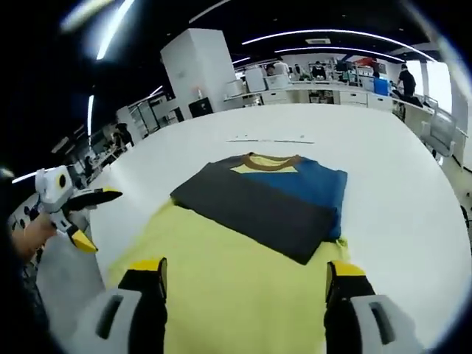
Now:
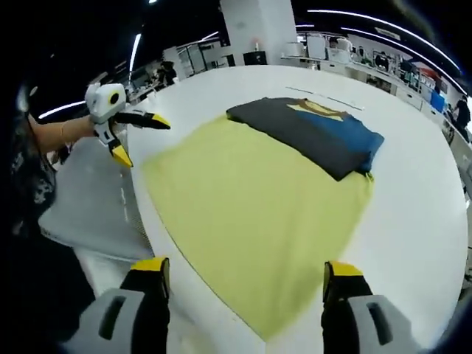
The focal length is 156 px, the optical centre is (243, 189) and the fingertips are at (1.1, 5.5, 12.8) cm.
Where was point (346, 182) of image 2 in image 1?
[315, 261]
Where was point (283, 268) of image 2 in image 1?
out of view
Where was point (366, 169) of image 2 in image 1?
[335, 235]
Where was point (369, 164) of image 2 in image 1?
[338, 226]
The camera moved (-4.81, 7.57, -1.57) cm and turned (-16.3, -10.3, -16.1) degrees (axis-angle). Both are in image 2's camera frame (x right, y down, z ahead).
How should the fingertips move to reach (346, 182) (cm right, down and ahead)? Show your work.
Match in image 1: (315, 261)
Lens distortion: too large to triangulate
Depth by eye ≈ 18.1 cm
Right of the camera ≈ 14.2 cm
Down from the camera ≈ -1.0 cm
Offset = (right, down, depth) - fingertips = (14.2, -1.0, 18.1) - (1.1, 5.5, 12.8) = (13.1, -6.5, 5.3) cm
Is that point where the fingertips would close? no
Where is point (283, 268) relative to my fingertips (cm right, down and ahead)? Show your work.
Match in image 1: out of view, so can't triangulate
Depth by eye ≈ 13.5 cm
Right of the camera ≈ 3.9 cm
Down from the camera ≈ 7.7 cm
Offset = (right, down, depth) - fingertips = (3.9, 7.7, 13.5) - (1.1, 5.5, 12.8) = (2.8, 2.2, 0.7) cm
Is that point where the fingertips would close? no
